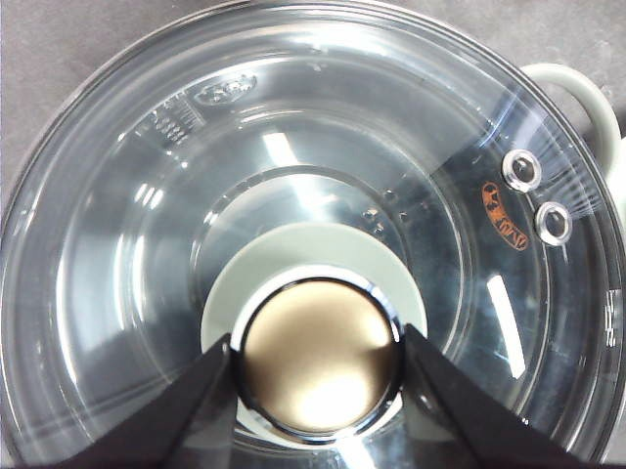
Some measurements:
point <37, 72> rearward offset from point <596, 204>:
113 mm
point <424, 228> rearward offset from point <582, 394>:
92 mm
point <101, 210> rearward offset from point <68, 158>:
30 mm
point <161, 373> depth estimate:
244 mm
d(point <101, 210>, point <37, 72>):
161 mm
